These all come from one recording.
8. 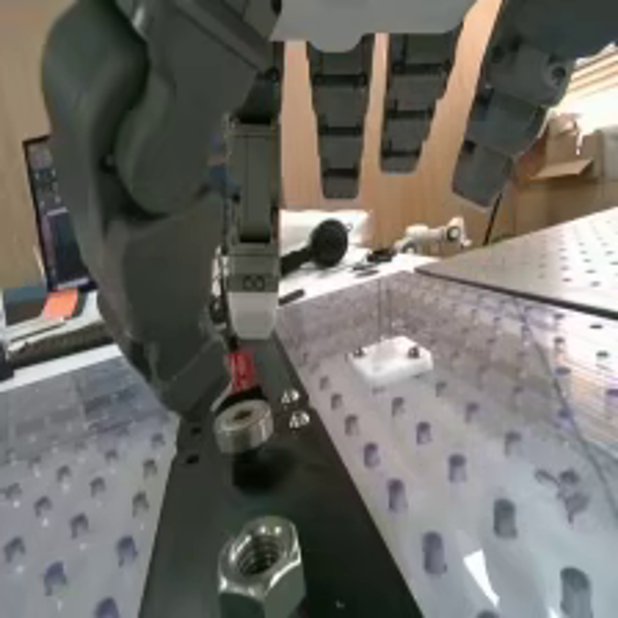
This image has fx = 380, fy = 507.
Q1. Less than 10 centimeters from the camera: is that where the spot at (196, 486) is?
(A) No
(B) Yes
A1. (A)

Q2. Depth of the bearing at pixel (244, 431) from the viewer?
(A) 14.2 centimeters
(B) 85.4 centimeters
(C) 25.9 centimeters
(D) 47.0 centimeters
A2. (A)

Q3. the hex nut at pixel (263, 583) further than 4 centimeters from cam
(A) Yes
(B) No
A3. (A)

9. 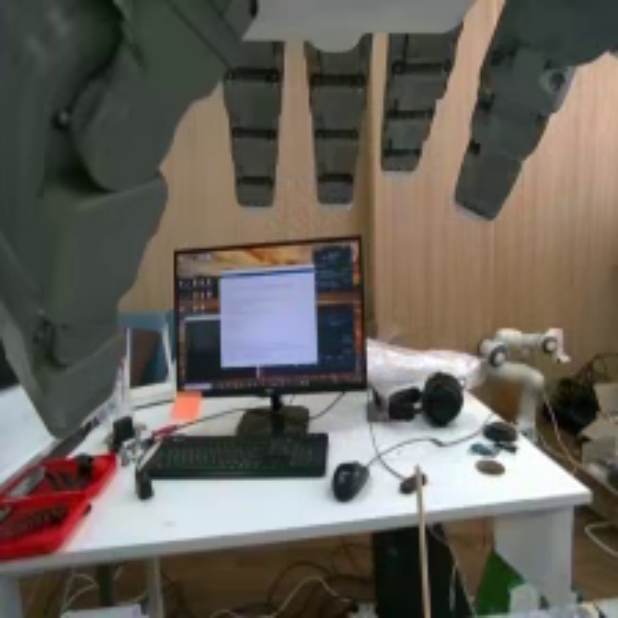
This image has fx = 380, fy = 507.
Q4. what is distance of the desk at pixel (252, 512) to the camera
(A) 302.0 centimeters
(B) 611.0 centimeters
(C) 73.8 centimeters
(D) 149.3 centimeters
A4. (C)

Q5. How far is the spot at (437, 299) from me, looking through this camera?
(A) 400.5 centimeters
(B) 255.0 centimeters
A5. (B)

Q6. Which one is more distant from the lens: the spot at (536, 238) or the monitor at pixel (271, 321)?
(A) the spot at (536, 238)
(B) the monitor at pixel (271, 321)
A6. (A)

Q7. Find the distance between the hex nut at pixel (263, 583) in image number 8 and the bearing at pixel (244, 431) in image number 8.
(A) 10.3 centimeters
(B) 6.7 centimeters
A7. (B)

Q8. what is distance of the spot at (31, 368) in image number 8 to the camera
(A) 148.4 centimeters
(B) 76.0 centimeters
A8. (B)

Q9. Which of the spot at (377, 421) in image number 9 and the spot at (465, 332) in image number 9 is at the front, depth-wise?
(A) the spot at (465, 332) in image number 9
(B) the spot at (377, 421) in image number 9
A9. (B)

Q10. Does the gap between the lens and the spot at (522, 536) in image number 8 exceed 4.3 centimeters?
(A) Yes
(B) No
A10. (A)

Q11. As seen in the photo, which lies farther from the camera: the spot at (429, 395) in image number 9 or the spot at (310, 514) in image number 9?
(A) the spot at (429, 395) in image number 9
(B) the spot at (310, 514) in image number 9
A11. (A)

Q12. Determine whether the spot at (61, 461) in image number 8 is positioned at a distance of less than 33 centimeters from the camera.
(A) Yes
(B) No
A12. (A)

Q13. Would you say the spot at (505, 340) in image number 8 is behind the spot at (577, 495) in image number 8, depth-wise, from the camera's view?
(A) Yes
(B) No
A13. (A)

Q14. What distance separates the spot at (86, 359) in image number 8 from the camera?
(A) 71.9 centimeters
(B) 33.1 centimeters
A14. (A)

